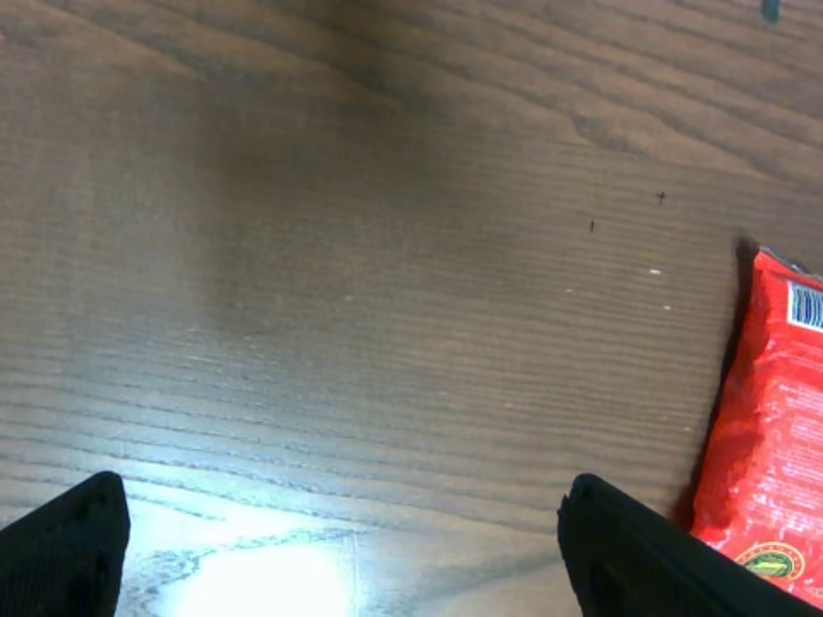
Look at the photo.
### Give the distance from the end effector fingertips to the red snack packet seen at <791, 489>.
0.248 m

